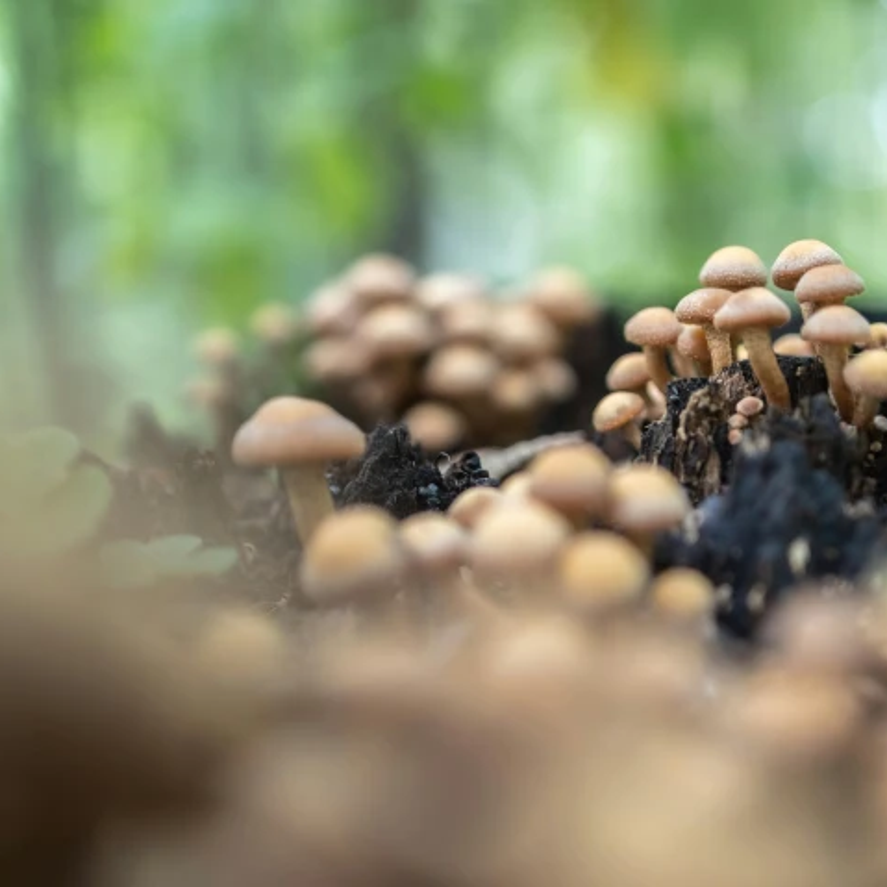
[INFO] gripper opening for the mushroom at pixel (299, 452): 19 millimeters
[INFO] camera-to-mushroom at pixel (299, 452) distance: 214 millimeters
